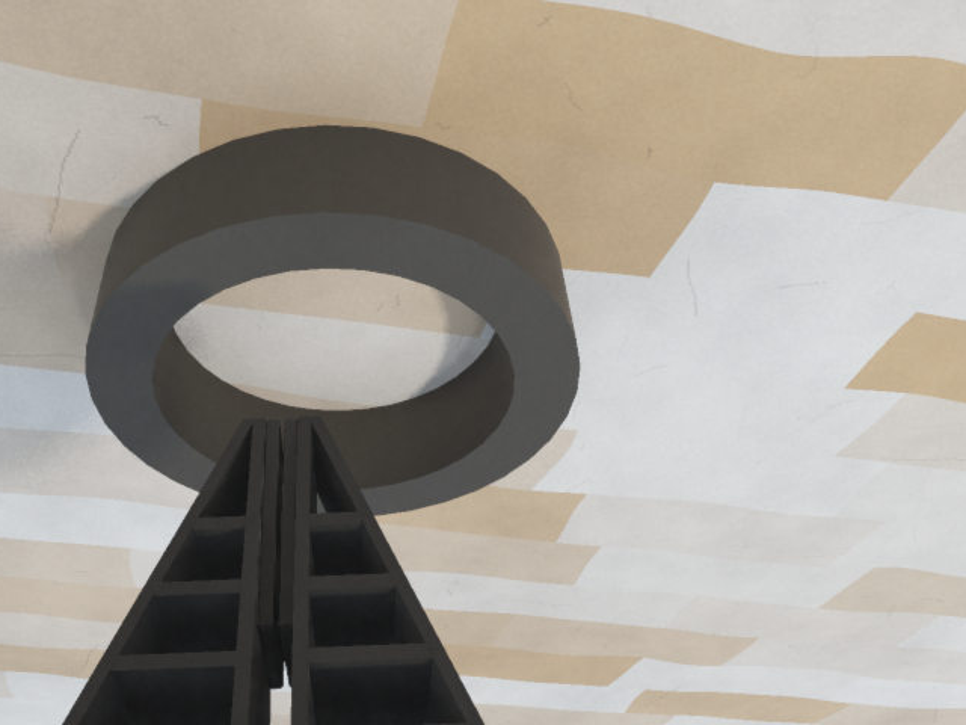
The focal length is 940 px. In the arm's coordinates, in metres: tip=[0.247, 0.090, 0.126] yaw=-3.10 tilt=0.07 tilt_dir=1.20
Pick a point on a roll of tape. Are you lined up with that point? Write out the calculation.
Roll of tape: at (350, 225)
Where the gripper would land: (296, 256)
Gap right in the picture: about 0.009 m
Gap up in the picture: about 0.008 m
Picture right, in the arm's axes = (cos(yaw), sin(yaw)) = (cos(-3.10), sin(-3.10)) = (-0.999, -0.042)
Picture up, in the arm's axes = (-sin(yaw), cos(yaw)) = (0.042, -0.999)
Move = gap right * picture right + gap up * picture up = 0.009 * (-0.999, -0.042) + 0.008 * (0.042, -0.999) = (-0.009, -0.008) m
New position = tip + move = (0.247, 0.090) + (-0.009, -0.008) = (0.238, 0.082) m
Length of the move = sqrt((-0.009)^2 + (-0.008)^2) = 0.012 m
Lined up (within 0.02 m)? 0.012 < 0.02, so yes
